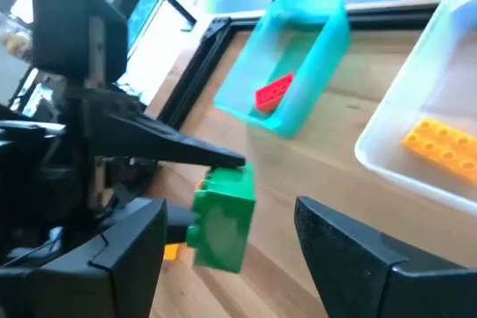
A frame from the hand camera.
How far from the tips of my gripper is the yellow-orange block seen at [453, 149] in centimetres? Round it. Number only. -> 24
Where is the teal bin seen at [299, 42] left-right relative to the gripper fingers, and how far in centimetres? Round it. -> 13 to the right
Find the distance between the red block seen at [268, 95] and the camera. (Unit: centimetres) Round it. Number only. -> 42
